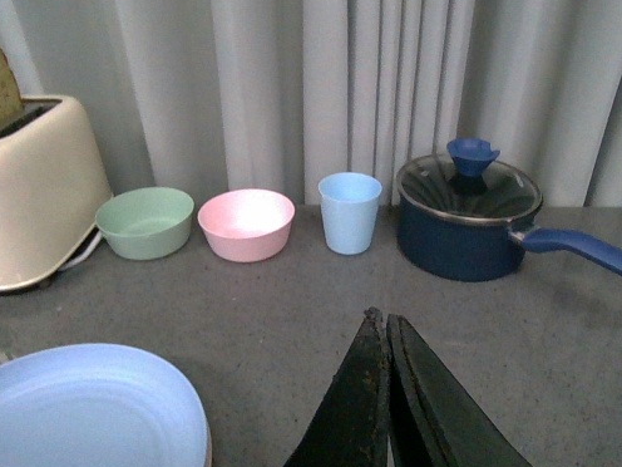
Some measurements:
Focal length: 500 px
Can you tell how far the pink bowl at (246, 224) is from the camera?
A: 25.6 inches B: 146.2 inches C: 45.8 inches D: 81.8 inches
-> A
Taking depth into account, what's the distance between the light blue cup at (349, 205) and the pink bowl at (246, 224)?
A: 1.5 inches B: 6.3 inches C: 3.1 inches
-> B
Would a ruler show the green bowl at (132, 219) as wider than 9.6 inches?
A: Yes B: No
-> B
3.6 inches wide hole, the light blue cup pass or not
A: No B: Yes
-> B
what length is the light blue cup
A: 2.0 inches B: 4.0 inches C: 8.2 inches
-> B
